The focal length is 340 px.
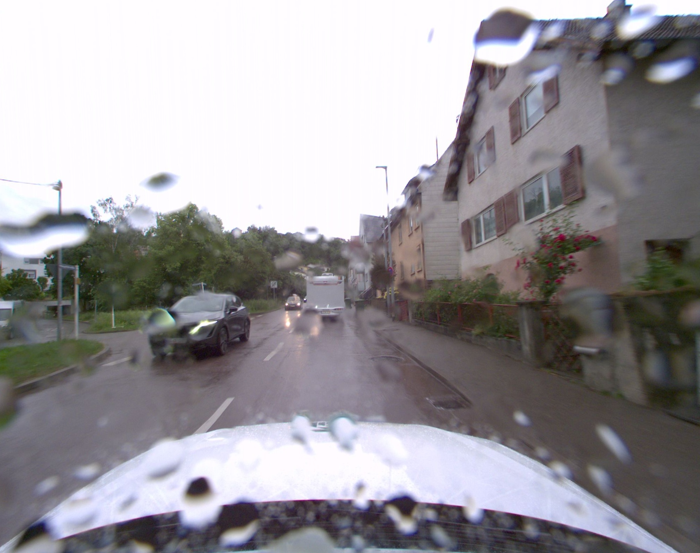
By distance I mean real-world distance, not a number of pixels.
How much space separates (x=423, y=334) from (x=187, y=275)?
33.7 meters

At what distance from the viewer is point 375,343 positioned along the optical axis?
10311 millimetres

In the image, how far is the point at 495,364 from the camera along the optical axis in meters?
6.59

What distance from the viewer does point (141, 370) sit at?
6596mm

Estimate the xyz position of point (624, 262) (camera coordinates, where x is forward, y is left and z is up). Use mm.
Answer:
(7751, -5706, 281)

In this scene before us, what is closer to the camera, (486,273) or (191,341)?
(191,341)

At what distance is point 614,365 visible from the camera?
4.81 m

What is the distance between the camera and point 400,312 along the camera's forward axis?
17753 millimetres

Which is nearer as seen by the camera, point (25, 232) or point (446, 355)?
point (446, 355)

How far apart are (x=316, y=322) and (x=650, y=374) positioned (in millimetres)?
15875

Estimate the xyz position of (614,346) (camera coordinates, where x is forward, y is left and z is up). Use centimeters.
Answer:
(480, -346, -92)

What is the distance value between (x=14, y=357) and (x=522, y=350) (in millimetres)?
10914

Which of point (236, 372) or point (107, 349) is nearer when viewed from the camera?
point (236, 372)

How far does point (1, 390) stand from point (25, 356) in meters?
2.76

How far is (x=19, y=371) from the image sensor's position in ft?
19.0

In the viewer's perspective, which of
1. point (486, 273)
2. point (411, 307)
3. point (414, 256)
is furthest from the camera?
point (414, 256)

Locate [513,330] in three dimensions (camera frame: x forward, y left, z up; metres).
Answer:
(7.64, -3.47, -1.15)

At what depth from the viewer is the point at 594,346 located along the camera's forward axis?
493cm

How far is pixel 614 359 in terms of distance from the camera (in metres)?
4.80

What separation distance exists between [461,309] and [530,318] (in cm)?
371

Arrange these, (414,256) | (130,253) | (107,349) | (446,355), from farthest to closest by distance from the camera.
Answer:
(130,253) > (414,256) > (107,349) > (446,355)

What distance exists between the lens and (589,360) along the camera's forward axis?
5.17 m

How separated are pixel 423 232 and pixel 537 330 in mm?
15351
